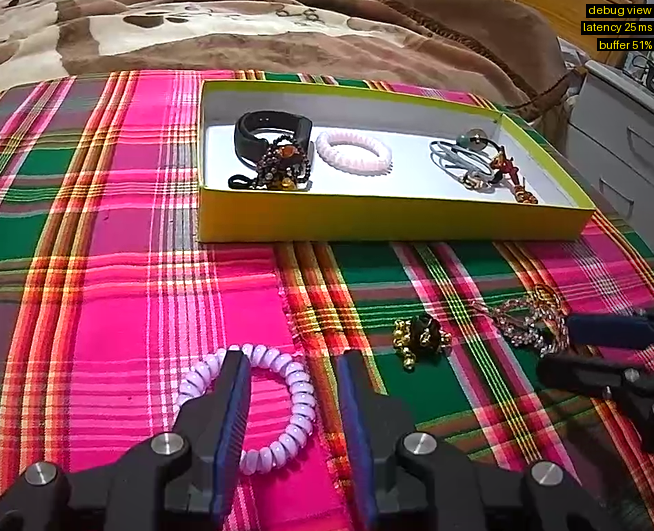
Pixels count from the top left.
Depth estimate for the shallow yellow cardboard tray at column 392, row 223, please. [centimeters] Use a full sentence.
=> From where the picture was taken, the shallow yellow cardboard tray at column 392, row 223 is about 23.4 cm away.
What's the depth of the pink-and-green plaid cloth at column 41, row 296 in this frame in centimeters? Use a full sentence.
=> The camera sees the pink-and-green plaid cloth at column 41, row 296 at a depth of 16.6 cm.
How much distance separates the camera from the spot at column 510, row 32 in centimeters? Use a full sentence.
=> The photo places the spot at column 510, row 32 at a depth of 82.0 cm.
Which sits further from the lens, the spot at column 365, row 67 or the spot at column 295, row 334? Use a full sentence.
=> Comparing the spot at column 365, row 67 and the spot at column 295, row 334, the more distant object is the spot at column 365, row 67.
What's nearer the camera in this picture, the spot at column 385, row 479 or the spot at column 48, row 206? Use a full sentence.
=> The nearer to the camera, of the spot at column 385, row 479 and the spot at column 48, row 206, is the spot at column 385, row 479.
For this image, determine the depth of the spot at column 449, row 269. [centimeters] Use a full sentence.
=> From the lens, the spot at column 449, row 269 is about 23.8 cm away.
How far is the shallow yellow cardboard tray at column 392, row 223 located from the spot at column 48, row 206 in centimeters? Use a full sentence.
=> The real-world distance between the shallow yellow cardboard tray at column 392, row 223 and the spot at column 48, row 206 is approximately 20.1 cm.
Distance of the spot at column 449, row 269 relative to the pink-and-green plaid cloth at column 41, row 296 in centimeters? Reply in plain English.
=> Straight-line distance, the pink-and-green plaid cloth at column 41, row 296 to the spot at column 449, row 269: 21.7 cm.
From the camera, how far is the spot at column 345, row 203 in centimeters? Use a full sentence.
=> Along the camera's viewing axis, the spot at column 345, row 203 is 21.5 cm out.
